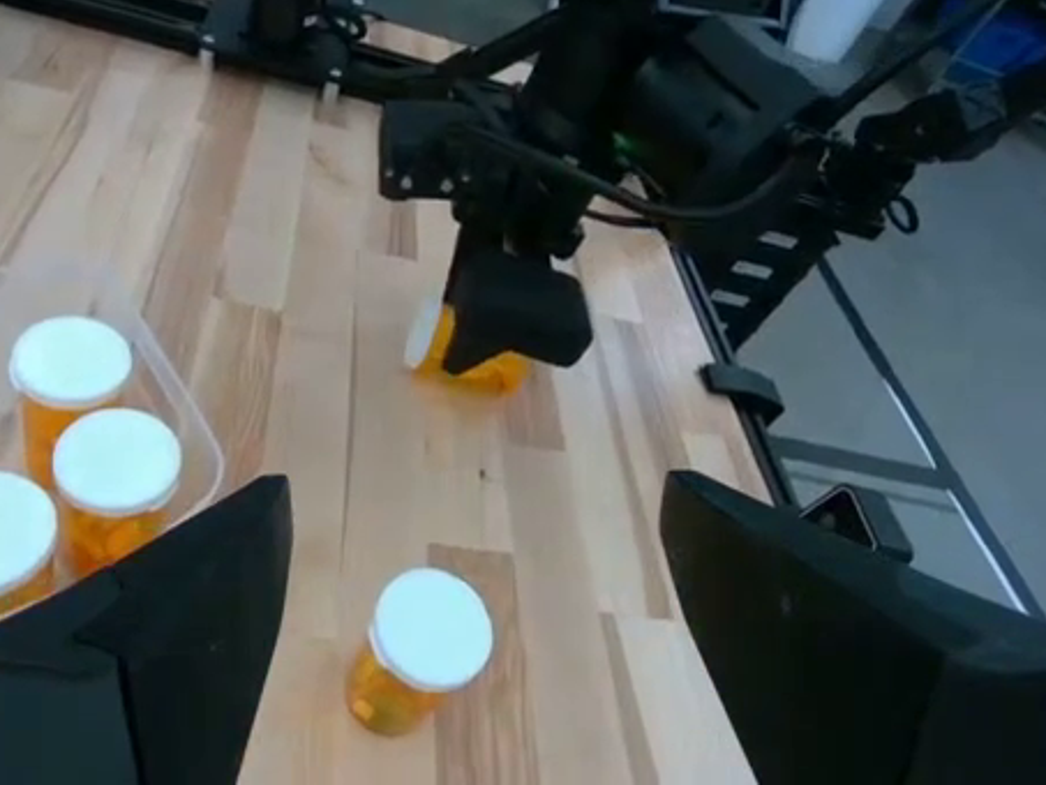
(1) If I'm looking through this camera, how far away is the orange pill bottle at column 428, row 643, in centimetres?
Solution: 27.0
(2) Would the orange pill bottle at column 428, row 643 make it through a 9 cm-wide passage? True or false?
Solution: True
